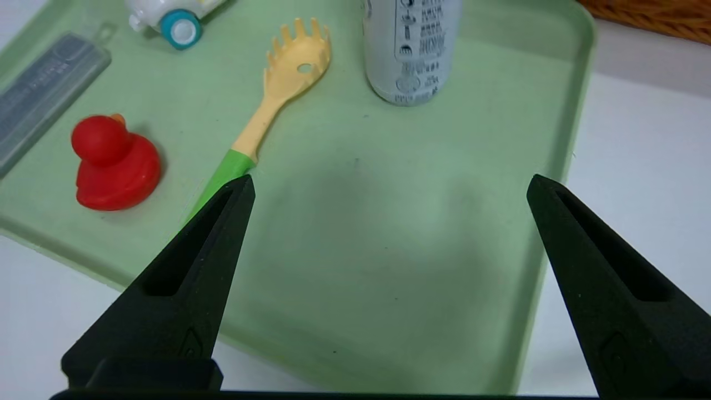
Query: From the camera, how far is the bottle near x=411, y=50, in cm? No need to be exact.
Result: 18 cm
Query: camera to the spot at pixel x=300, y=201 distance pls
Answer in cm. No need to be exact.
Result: 21 cm
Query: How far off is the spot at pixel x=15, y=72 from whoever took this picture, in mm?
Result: 260 mm
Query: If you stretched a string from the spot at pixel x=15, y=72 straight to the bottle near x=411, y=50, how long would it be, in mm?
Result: 286 mm
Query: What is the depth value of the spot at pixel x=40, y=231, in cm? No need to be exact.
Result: 21 cm
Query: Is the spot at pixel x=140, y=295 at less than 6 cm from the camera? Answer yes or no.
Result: no
